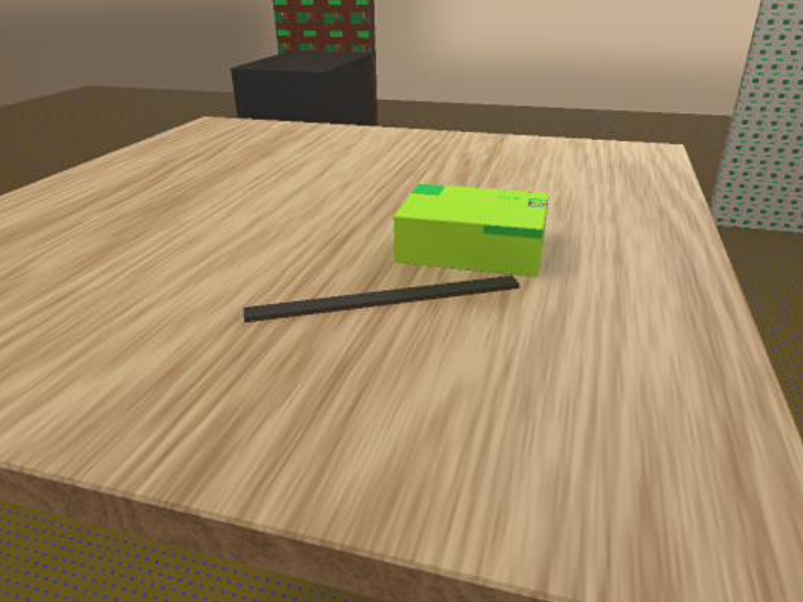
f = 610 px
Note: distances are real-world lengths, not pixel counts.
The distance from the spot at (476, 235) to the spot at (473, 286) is 43 millimetres.
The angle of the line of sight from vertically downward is 61°.
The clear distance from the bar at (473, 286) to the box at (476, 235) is 9 millimetres.
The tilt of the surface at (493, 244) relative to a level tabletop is 90°.
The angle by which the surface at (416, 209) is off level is 1°.
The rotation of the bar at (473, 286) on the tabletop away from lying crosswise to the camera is 13°.
